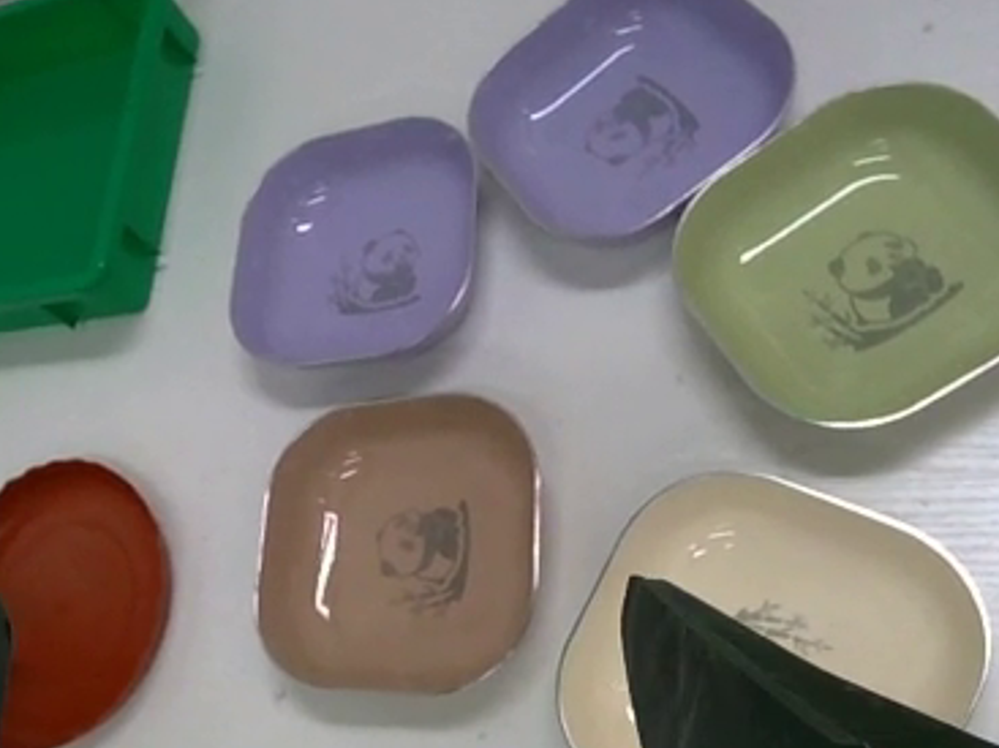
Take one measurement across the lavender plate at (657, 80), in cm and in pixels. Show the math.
Real span ≈ 14.2 cm
Edges: (510, 190), (749, 6)
Apparent span = √((749 - 510)² + (190 - 6)²) = 302 px
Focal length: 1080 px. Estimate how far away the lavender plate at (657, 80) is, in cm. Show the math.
Depth = focal length × real span / apparent span = 1080 × 14.2 / 302 = 50.8 cm
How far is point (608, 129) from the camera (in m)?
0.561
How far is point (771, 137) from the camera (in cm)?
48.5
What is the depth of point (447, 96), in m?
0.620
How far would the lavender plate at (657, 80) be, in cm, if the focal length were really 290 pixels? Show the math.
Depth = focal length × real span / apparent span = 290 × 14.2 / 302 = 13.6 cm
